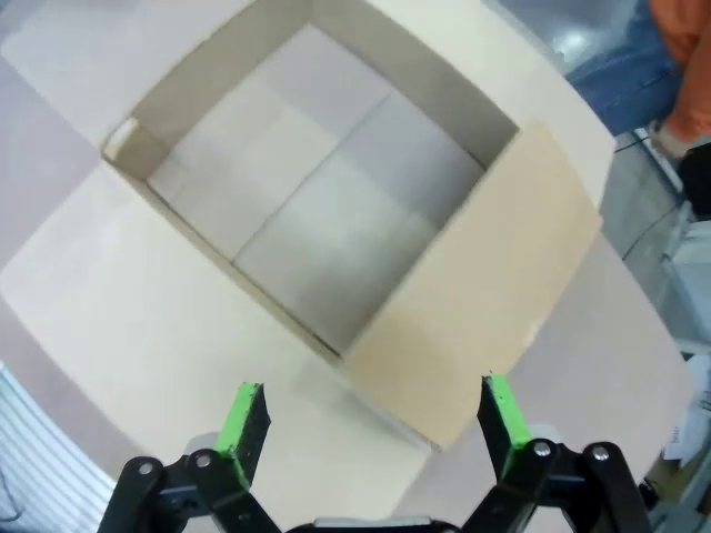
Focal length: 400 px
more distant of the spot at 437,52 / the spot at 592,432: spot at 592,432
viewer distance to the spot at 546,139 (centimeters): 27.4
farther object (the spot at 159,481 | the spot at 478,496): spot at 478,496
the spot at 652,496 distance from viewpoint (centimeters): 124.3
